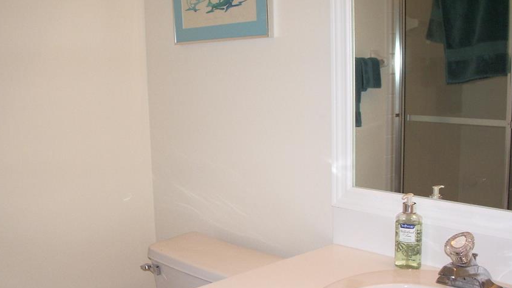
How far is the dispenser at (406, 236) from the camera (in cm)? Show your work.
Endpoints: (409, 194), (407, 269)
Real span ≈ 18.7 cm
Apparent span = √((409 - 407)² + (269 - 194)²) = 75 px
Focal length ≈ 630 px
Distance from the camera = focal length × real span / apparent span = 630 × 18.7 / 75 = 157.1 cm
